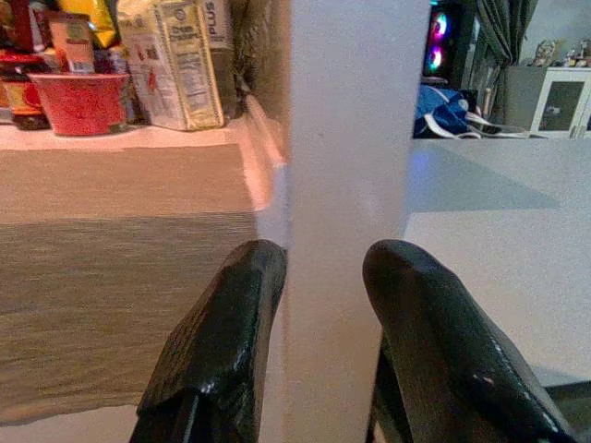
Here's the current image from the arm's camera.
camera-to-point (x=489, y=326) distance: 66 mm
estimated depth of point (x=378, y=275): 98 mm
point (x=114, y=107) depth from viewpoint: 541 mm
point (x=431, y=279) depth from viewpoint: 75 mm
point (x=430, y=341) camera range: 66 mm
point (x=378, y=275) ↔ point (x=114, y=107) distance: 559 mm
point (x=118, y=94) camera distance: 538 mm
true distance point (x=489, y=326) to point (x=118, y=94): 592 mm
